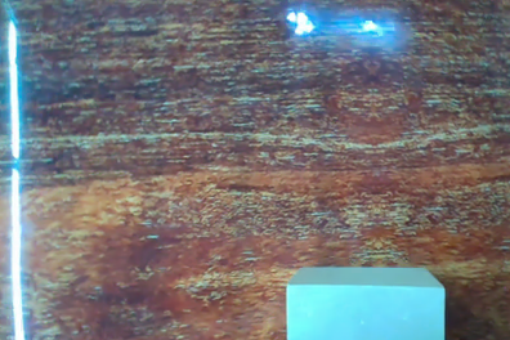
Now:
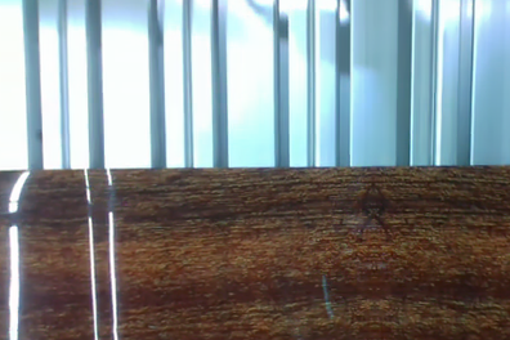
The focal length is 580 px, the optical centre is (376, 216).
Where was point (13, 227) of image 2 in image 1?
out of view
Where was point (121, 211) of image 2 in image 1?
out of view
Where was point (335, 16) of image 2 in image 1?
out of view
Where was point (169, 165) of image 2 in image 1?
out of view
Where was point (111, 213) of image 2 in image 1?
out of view
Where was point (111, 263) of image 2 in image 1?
out of view
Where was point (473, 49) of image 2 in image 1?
out of view
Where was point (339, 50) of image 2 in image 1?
out of view
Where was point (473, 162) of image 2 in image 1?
out of view
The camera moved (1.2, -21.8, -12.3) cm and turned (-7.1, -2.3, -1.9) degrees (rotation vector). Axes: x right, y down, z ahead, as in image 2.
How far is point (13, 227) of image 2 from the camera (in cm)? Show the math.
Same point in image 1: out of view, so can't triangulate
Depth ~ 38.0 cm
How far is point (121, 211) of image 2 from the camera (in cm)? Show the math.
Same point in image 1: out of view, so can't triangulate
Depth ~ 38.1 cm
